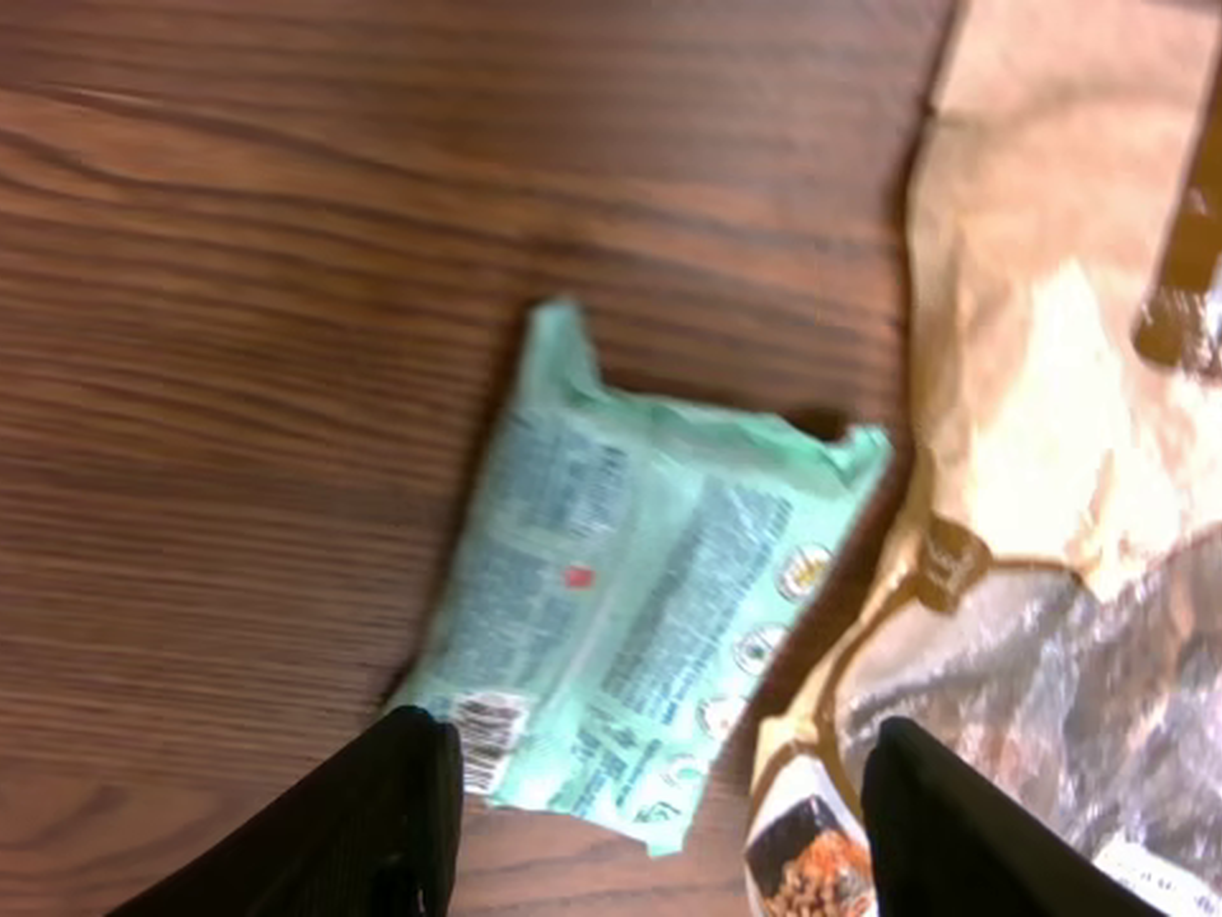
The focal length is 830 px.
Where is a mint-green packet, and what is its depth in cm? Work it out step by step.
Position in the image: (665, 510)
Edge pixels: (466, 527), (773, 650)
Size in pixels = sqrt((773 - 466)^2 + (650 - 527)^2) = 331 px
Real size ≈ 6.9 cm
Distance = focal length * real size / size in pixels = 830 * 6.9 / 331 = 17.3 cm
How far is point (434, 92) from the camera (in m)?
0.156
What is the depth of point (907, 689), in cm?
18.2
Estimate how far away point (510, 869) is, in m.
0.226
